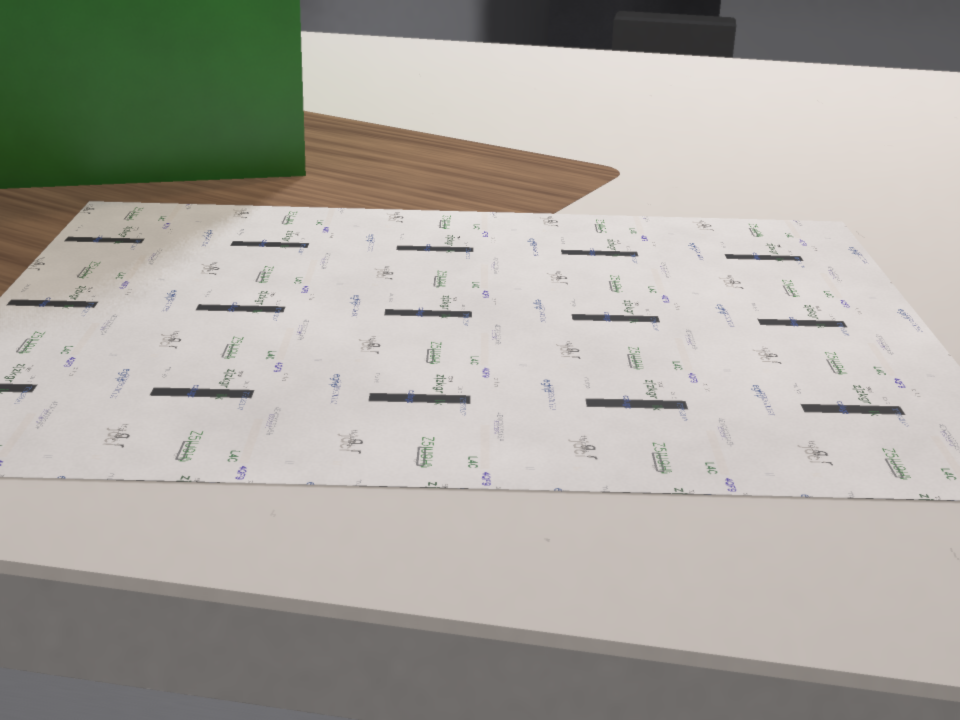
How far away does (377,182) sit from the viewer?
52.1 cm

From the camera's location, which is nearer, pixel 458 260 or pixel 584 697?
pixel 584 697

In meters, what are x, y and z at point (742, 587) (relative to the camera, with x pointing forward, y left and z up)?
(0.265, -0.056, -0.049)

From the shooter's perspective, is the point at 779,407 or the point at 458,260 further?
the point at 458,260

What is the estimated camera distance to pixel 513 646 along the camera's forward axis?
0.250m

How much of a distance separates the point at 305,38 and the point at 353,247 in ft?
1.294

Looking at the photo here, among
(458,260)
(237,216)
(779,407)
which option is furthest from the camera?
(237,216)

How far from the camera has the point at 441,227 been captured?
470 mm

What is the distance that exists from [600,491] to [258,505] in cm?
8.1

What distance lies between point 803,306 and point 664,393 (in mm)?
86

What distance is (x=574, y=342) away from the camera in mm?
378

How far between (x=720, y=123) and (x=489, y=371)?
0.320 metres

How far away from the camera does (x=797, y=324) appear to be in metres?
0.395

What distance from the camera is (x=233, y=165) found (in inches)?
20.36

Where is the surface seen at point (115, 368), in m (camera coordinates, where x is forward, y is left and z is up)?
(0.353, 0.104, -0.002)

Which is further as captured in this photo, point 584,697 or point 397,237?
point 397,237

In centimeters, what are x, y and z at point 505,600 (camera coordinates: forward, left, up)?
(25.9, -0.5, -5.0)

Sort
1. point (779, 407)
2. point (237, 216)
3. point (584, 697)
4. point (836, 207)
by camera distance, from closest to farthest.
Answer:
point (584, 697) < point (779, 407) < point (237, 216) < point (836, 207)

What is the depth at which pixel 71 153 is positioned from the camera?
0.500m

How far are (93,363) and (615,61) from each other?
485 millimetres

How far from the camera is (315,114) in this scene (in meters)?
0.621

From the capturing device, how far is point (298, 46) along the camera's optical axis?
1.650 feet

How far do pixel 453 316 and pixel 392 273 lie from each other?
0.138 feet
